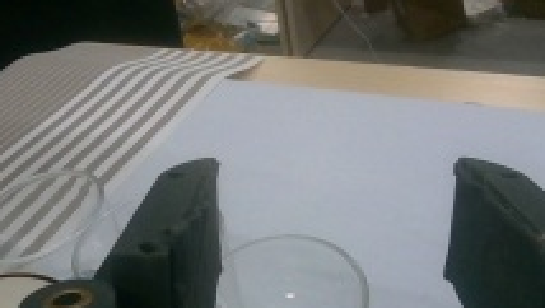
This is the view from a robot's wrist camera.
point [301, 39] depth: 81 inches
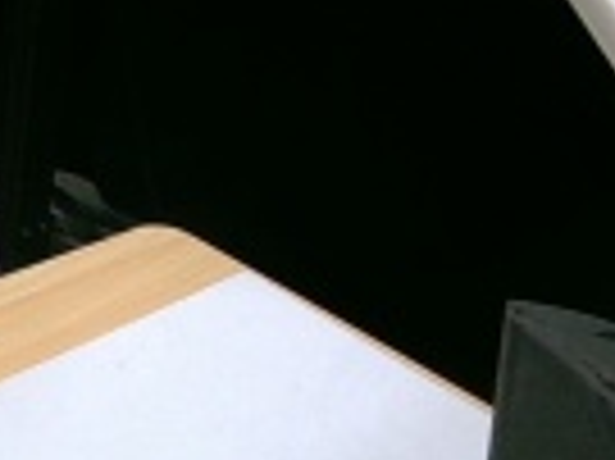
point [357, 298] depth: 55 inches
